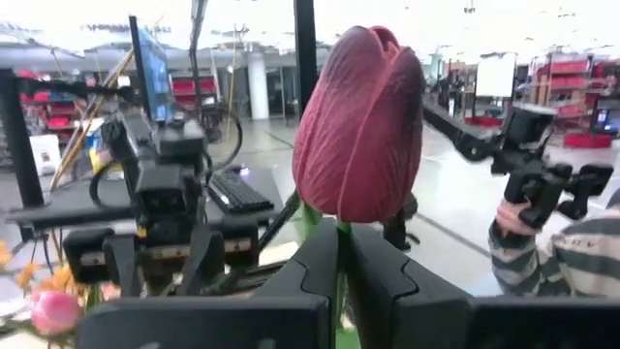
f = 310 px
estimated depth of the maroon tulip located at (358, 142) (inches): 3
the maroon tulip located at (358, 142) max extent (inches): 2
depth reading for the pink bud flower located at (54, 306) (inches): 12
